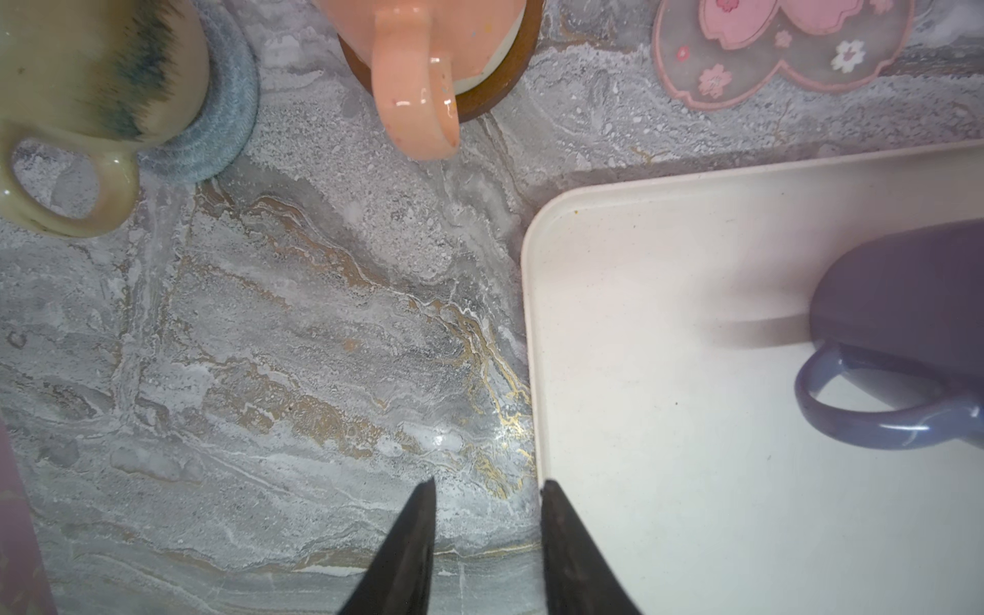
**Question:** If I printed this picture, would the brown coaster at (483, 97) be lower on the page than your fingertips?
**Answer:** no

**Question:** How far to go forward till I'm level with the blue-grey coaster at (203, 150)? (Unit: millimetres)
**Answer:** 157 mm

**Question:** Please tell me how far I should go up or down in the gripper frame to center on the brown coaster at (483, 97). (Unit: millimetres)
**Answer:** up 96 mm

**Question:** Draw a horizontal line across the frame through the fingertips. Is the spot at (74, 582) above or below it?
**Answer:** below

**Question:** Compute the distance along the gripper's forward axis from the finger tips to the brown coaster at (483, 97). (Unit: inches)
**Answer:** 5.7 in

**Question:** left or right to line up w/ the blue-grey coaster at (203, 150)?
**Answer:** left

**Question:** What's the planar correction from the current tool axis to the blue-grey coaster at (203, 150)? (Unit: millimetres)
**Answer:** left 163 mm / up 71 mm

